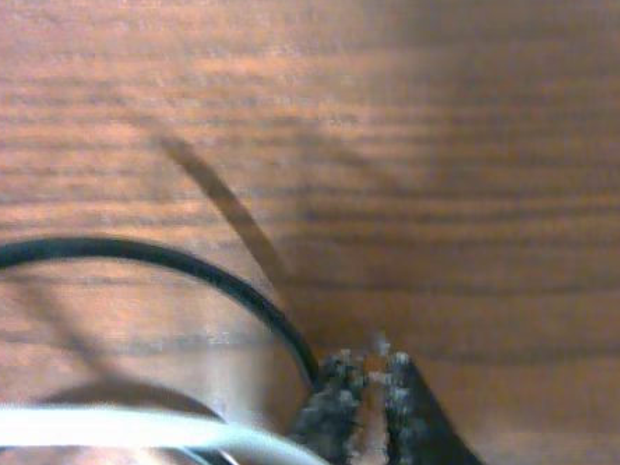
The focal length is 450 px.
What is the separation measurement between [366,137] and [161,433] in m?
0.091

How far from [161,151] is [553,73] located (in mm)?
106

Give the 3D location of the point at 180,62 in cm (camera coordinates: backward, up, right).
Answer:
(-12.6, 4.6, -3.4)

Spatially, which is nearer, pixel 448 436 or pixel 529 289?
pixel 448 436

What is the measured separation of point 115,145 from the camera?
4.94 inches

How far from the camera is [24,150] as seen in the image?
128 mm

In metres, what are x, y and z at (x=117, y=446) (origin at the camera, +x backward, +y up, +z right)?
(-0.117, -0.053, -0.047)

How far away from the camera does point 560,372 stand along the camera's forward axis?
0.350 feet

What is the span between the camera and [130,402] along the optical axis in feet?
0.387

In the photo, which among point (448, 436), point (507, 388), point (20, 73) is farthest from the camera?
point (20, 73)

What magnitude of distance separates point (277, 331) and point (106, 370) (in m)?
0.044

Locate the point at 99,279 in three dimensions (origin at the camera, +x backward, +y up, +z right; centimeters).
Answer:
(-12.2, -1.2, -5.3)

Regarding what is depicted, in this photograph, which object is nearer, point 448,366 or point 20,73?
point 448,366

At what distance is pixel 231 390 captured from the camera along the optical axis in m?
0.115

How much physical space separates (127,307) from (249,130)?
5.5cm

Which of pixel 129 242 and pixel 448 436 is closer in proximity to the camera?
pixel 448 436

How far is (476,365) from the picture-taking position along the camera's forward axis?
0.109 metres

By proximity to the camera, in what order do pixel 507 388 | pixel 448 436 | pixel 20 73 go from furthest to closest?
pixel 20 73 > pixel 507 388 > pixel 448 436

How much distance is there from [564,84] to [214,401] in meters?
0.123

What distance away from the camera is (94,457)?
118mm

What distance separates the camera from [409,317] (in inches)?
4.43

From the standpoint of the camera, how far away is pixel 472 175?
0.375 ft
